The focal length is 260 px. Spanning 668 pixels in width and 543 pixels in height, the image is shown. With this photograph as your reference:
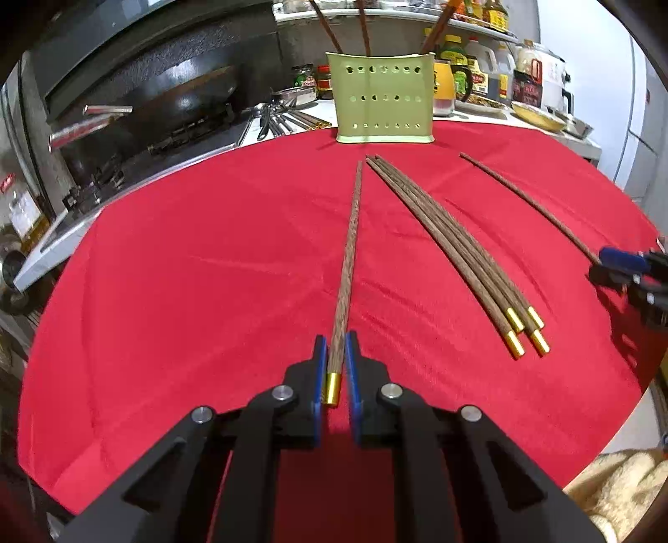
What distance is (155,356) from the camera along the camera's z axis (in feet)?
0.452

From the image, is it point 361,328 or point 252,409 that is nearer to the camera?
point 252,409

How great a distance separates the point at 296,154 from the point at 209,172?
0.132m

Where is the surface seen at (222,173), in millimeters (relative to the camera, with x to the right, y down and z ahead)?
(-152, -148, 307)

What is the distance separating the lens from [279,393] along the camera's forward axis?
75mm

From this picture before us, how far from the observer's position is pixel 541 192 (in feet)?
0.701

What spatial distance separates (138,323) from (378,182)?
250mm

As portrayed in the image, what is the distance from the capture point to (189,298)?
16.7 centimetres

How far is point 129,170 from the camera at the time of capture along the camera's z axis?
479 millimetres

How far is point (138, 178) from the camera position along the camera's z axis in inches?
15.54

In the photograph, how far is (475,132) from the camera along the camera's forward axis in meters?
0.341

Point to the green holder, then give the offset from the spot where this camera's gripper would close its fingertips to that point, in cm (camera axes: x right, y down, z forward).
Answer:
[384, 97], offset (6.7, -27.4, 13.8)

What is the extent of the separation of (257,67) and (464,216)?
0.765 meters

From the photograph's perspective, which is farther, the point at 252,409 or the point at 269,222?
the point at 269,222

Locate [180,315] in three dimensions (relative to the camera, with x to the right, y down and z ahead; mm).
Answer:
(-107, 24, 157)

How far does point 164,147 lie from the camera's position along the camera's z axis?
0.472 meters

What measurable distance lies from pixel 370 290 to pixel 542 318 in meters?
0.117

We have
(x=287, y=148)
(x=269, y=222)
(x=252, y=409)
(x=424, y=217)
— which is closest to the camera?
(x=252, y=409)
